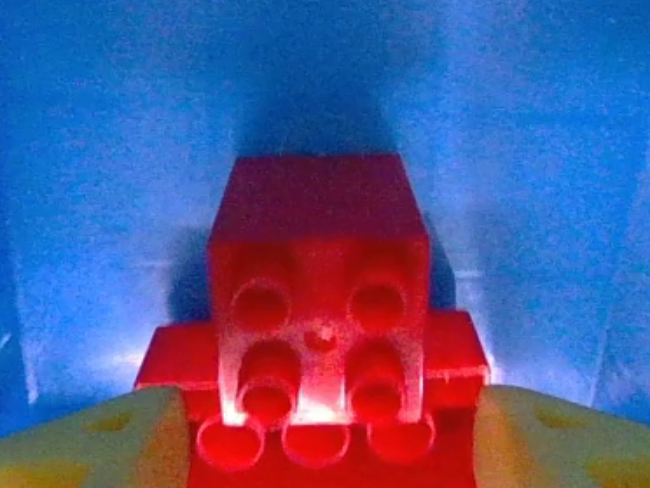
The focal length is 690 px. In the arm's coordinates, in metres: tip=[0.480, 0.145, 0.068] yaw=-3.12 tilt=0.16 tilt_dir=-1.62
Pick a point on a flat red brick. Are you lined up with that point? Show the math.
Flat red brick: pixel (334, 466)
Spot straight below the gripper: (329, 372)
Error right in the image ≈ 0.001 m
Error up in the image ≈ -0.031 m
Image right, in the arm's axes = (cos(yaw), sin(yaw)) = (cos(-3.12), sin(-3.12)) = (-1.000, -0.022)
Image up, in the arm's axes = (-sin(yaw), cos(yaw)) = (0.022, -1.000)
Move = error right · image right + error up · image up = 0.001 · (-1.000, -0.022) + (-0.031) · (0.022, -1.000) = (-0.002, 0.031) m
Goal = tip + move = (0.480, 0.145) + (-0.002, 0.031) = (0.478, 0.176) m
Distance to move = √((-0.002)² + 0.031²) = 0.031 m
Lined up (within 0.02 m)? 0.031 ≥ 0.02, so no
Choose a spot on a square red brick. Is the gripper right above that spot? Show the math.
Square red brick: pixel (318, 299)
Spot straight below the gripper: (329, 372)
Error right in the image ≈ -0.002 m
Error up in the image ≈ 0.013 m
Image right, in the arm's axes = (cos(yaw), sin(yaw)) = (cos(-3.12), sin(-3.12)) = (-1.000, -0.022)
Image up, in the arm's axes = (-sin(yaw), cos(yaw)) = (0.022, -1.000)
Move = error right · image right + error up · image up = -0.002 · (-1.000, -0.022) + 0.013 · (0.022, -1.000) = (0.002, -0.013) m
Goal = tip + move = (0.480, 0.145) + (0.002, -0.013) = (0.482, 0.132) m
Distance to move = √(0.002² + (-0.013)²) = 0.013 m
Lined up (within 0.02 m)? 0.013 < 0.02, so yes
